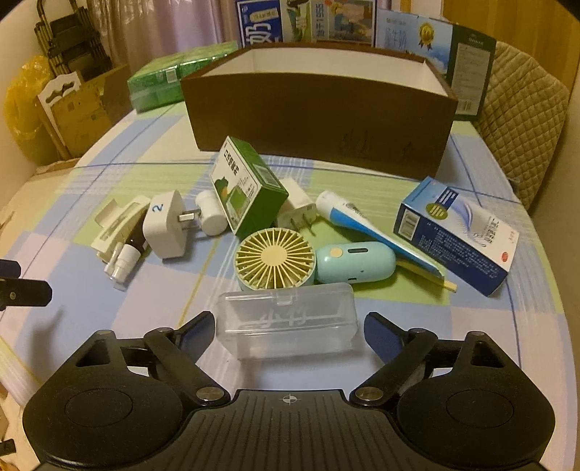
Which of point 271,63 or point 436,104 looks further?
point 271,63

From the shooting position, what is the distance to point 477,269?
19.6cm

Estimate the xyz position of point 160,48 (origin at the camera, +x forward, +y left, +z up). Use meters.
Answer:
(1.210, 0.816, 1.276)

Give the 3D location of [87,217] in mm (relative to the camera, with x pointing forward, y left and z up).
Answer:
(308, 288, 48)

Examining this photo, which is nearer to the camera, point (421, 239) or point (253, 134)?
point (421, 239)

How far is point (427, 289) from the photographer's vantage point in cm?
21.5

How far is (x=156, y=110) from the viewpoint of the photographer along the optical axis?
1.727 feet

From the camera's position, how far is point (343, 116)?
277mm

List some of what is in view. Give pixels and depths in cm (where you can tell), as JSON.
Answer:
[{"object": "blue box", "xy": [457, 232], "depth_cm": 20.2}, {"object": "toothpaste tube", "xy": [363, 224], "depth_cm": 22.6}, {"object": "open brown box", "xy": [319, 120], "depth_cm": 29.1}, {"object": "green medicine box", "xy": [246, 188], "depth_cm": 23.6}, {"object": "clear plastic case", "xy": [290, 311]}, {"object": "mint hand fan", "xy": [273, 259], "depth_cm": 20.3}]

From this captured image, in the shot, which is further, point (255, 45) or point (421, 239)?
point (255, 45)

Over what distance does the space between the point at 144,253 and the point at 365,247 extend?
220mm

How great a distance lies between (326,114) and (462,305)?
245 millimetres

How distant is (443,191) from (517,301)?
0.447 feet

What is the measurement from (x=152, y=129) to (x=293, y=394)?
1.843 ft

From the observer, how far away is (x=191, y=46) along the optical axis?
48.05 inches

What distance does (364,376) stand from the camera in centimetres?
17.5

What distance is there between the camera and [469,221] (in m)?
0.209

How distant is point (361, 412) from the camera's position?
0.050m
